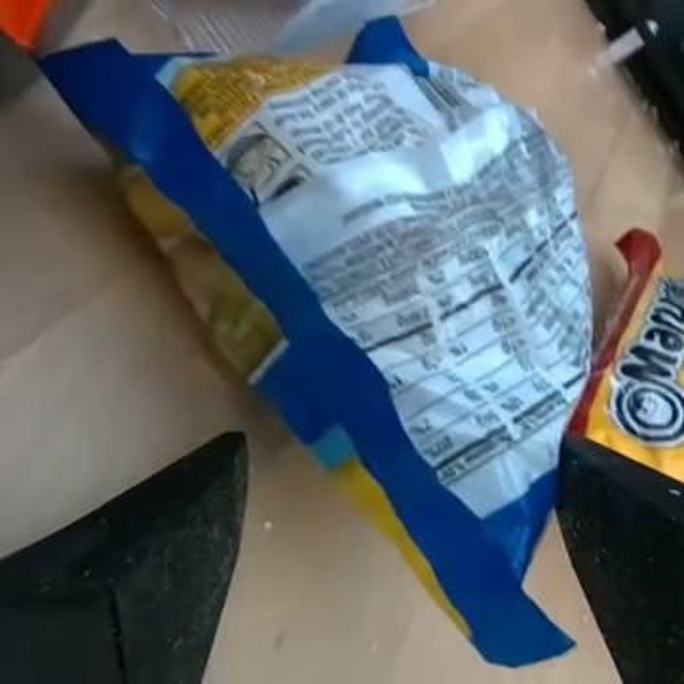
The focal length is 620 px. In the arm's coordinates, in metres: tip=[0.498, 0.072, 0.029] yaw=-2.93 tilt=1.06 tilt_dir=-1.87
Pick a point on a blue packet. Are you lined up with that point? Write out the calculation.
Blue packet: at (371, 303)
Where the gripper would land if lowered straight down: (396, 455)
Gap right in the image: about -0.019 m
Gap up in the image: about 0.016 m
Image right, in the arm's axes = (cos(yaw), sin(yaw)) = (cos(-2.93), sin(-2.93)) = (-0.978, -0.210)
Image up, in the arm's axes = (-sin(yaw), cos(yaw)) = (0.210, -0.978)
Move = gap right * image right + gap up * image up = -0.019 * (-0.978, -0.210) + 0.016 * (0.210, -0.978) = (0.022, -0.012) m
Goal = tip + move = (0.498, 0.072) + (0.022, -0.012) = (0.520, 0.060) m
Distance to move = sqrt(0.022^2 + (-0.012)^2) = 0.025 m
Lined up (within 0.02 m)? 0.025 >= 0.02, so no
